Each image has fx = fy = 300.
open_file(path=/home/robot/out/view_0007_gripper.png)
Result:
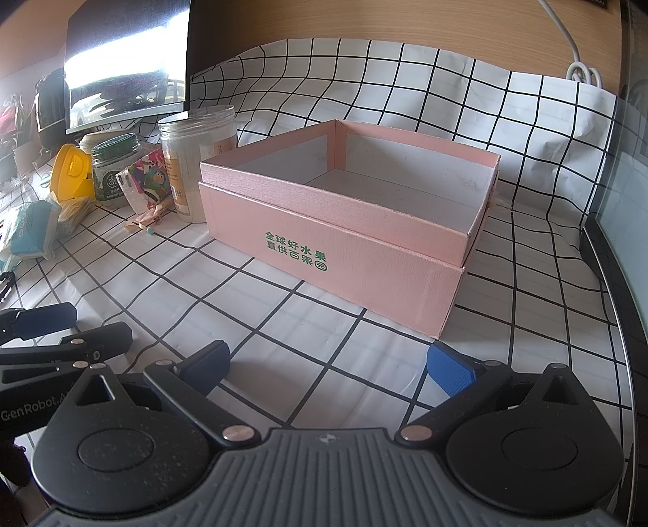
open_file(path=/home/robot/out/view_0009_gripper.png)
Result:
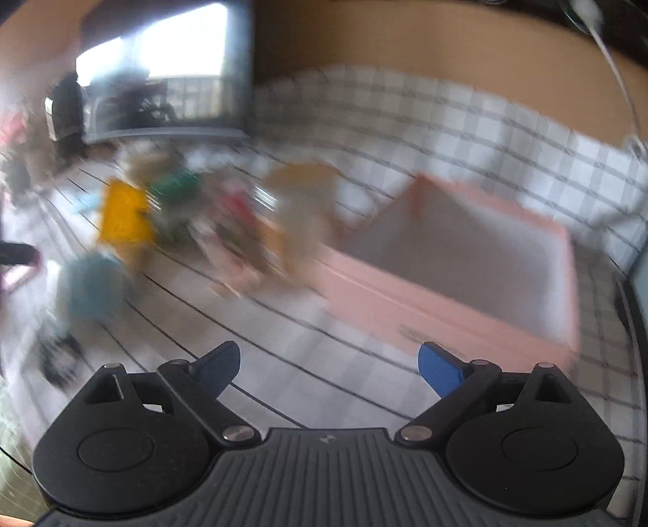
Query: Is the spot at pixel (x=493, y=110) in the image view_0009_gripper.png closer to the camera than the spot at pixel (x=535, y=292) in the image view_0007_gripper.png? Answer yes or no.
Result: No.
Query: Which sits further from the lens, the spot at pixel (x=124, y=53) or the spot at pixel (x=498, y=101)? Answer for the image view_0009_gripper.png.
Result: The spot at pixel (x=124, y=53).
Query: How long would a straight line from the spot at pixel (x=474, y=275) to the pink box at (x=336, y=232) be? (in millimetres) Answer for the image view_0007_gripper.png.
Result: 116 mm.
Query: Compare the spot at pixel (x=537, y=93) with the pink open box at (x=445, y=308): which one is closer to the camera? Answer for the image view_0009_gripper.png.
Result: The pink open box at (x=445, y=308).
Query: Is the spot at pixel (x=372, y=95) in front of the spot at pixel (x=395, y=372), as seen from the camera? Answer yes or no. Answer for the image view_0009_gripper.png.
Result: No.
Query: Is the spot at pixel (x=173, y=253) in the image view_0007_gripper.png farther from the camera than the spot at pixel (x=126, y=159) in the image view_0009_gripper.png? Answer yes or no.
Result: No.
